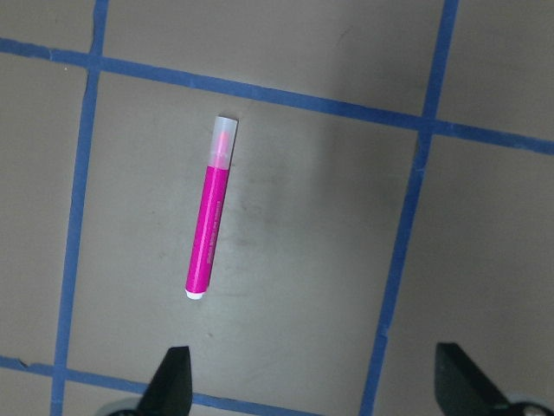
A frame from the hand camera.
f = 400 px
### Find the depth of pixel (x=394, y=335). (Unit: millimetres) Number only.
309

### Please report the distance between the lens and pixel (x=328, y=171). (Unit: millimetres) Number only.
292

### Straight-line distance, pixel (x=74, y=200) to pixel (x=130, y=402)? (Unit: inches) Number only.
6.5

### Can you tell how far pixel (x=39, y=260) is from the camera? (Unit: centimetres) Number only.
30.4

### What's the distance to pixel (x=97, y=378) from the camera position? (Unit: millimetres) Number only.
317

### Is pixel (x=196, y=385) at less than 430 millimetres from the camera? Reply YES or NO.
YES

